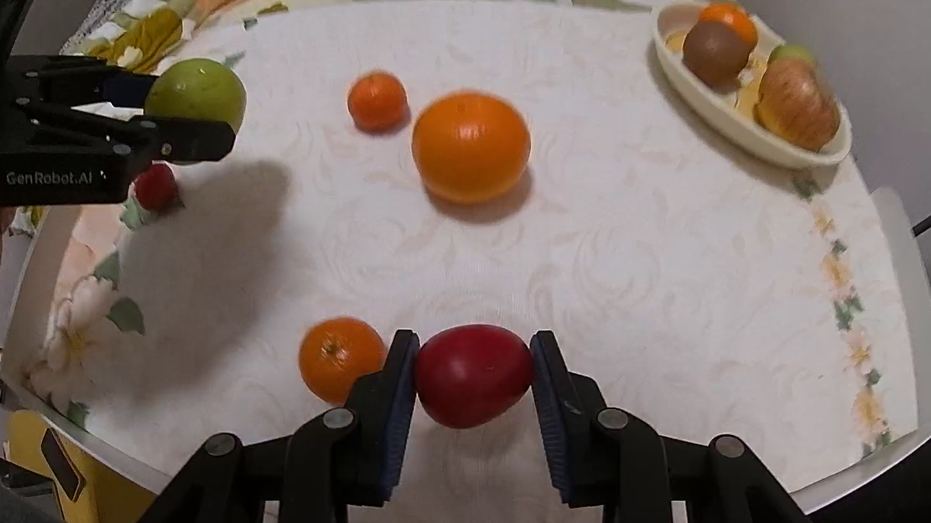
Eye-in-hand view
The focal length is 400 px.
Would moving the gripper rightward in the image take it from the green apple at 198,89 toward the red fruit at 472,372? yes
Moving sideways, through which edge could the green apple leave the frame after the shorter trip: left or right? left
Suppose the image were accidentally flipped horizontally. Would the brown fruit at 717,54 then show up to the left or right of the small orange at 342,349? left
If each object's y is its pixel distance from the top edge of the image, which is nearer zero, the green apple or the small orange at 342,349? the green apple
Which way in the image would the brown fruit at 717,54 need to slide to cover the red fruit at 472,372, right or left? left
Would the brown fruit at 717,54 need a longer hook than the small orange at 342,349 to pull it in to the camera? yes
